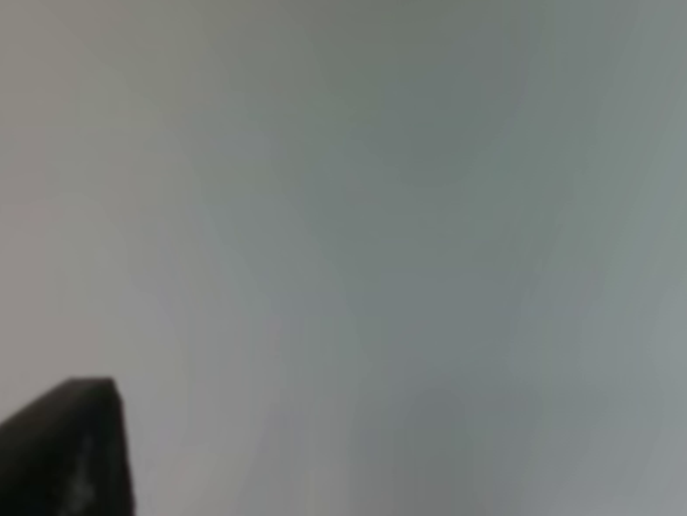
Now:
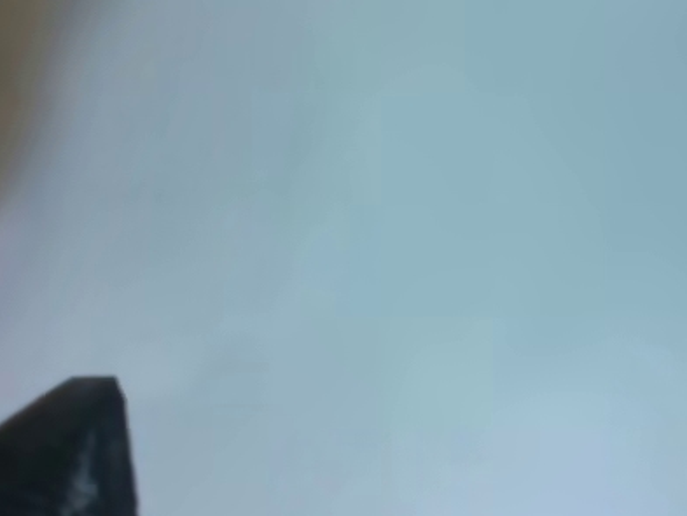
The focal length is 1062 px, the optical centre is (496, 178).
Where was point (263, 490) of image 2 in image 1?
out of view
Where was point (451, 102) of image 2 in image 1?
out of view
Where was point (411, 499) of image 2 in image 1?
out of view
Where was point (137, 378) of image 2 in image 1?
out of view
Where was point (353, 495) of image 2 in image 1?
out of view
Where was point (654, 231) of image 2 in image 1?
out of view
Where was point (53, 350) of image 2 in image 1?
out of view
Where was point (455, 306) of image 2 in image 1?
out of view
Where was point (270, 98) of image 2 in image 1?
out of view
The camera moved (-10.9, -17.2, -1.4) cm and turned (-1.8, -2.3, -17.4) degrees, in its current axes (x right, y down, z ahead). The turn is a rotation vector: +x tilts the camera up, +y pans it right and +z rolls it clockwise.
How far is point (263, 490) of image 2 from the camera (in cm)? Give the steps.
Match in image 1: out of view, so can't triangulate
Depth ≈ 28.9 cm
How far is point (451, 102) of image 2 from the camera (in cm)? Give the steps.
Match in image 1: out of view, so can't triangulate
Depth ≈ 27.1 cm
